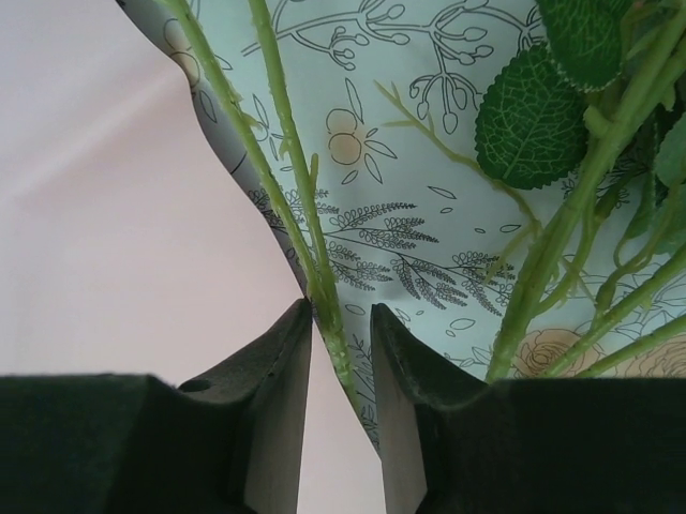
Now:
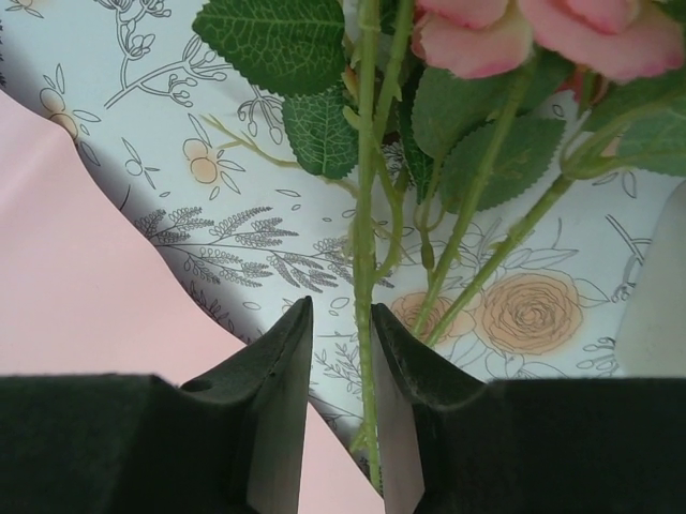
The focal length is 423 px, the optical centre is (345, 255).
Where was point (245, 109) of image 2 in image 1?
[421, 85]
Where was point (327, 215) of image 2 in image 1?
[481, 226]
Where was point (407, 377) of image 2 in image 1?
on the gripper
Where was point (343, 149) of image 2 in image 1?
[550, 156]
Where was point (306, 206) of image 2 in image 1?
[458, 211]
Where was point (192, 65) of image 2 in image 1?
[369, 20]
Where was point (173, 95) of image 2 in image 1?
[332, 53]
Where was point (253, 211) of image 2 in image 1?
[391, 206]
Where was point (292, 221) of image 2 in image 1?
[435, 225]
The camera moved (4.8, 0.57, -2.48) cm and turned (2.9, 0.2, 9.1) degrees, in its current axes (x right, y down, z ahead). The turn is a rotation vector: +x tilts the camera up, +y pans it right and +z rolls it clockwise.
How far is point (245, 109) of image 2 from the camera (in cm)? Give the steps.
In image 1: (421, 85)
Lens distortion: small
Corrected for the turn = (421, 85) rotated by (-2.9, -0.2, -9.1) degrees = (392, 100)
Parallax in x = 392 - 245 = 147 px
Pixels from centre = 392 - 345 = 47 px
Depth = (focal length · move right - pixels from centre · move ahead) / parallax = (423 · 4.8 - 47 · (-2.48)) / 147 = (2030.4 - (-116.56)) / 147 = 2146.96 / 147 = 14.6 cm
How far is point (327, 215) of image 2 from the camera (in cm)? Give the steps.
In image 1: (481, 226)
Lens distortion: small
Corrected for the turn = (481, 226) rotated by (-2.9, -0.2, -9.1) degrees = (474, 226)
Parallax in x = 474 - 327 = 147 px
Pixels from centre = 474 - 345 = 129 px
Depth = (focal length · move right - pixels from centre · move ahead) / parallax = (423 · 4.8 - 129 · (-2.48)) / 147 = (2030.4 - (-319.92)) / 147 = 2350.32 / 147 = 16.0 cm
